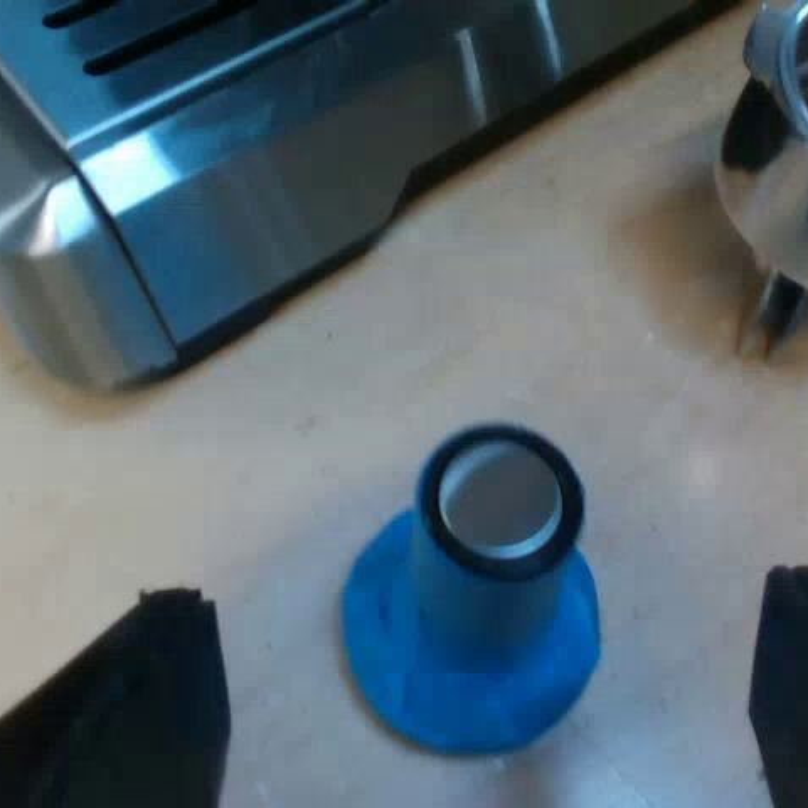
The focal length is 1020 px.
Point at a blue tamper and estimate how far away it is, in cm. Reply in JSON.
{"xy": [470, 606], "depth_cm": 15.2}
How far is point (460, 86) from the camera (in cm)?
22.5
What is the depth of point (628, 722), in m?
0.20
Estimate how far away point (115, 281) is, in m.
0.19
